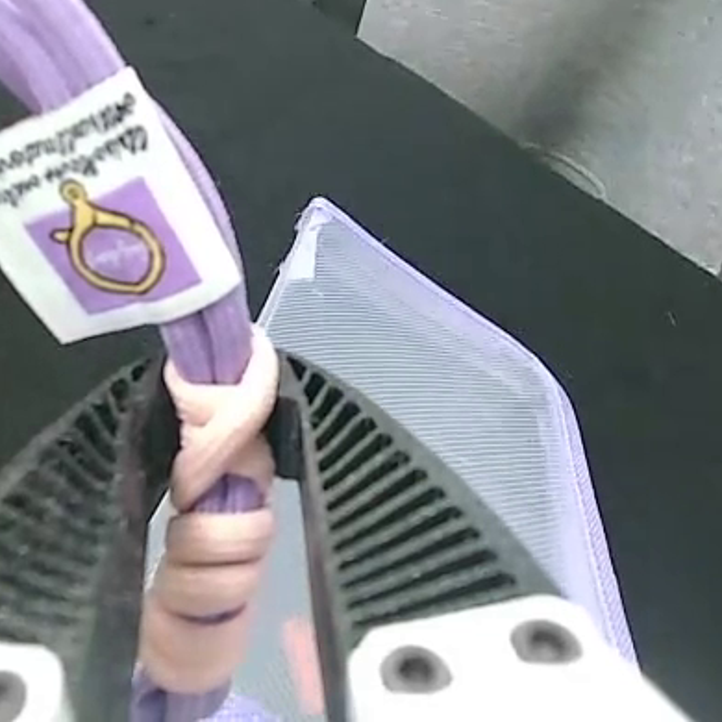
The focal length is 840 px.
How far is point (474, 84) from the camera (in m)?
0.620
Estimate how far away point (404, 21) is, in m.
0.608
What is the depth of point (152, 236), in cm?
10.3
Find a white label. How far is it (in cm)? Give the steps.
Position in the image: (82, 202)
Edges: (37, 117), (142, 322)
Span in the image = √((142 − 37)² + (322 − 117)²) = 230 px
Actual span ≈ 2.9 cm
Distance = focal length × actual span / span in the image = 840 × 2.9 / 230 = 10.6 cm
